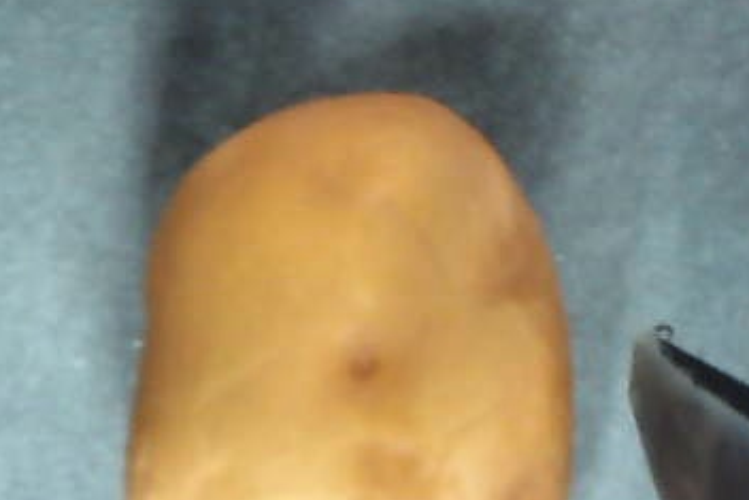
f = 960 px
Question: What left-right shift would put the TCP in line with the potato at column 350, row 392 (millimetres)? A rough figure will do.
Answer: 4 mm to the right, more or less.

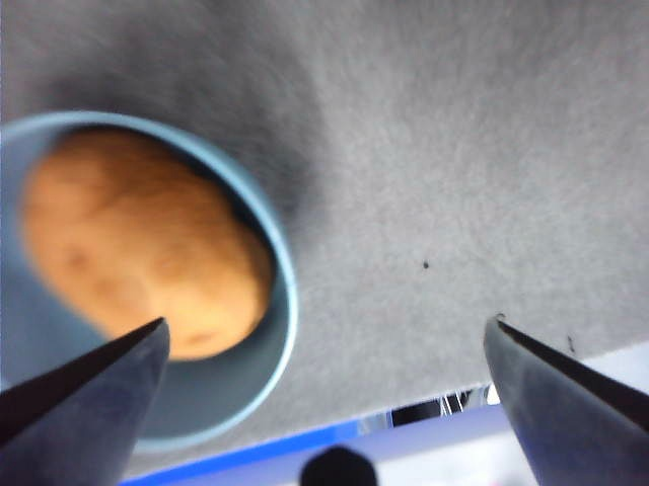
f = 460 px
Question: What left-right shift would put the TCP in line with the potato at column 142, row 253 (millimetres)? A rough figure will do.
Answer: 57 mm to the left, more or less.

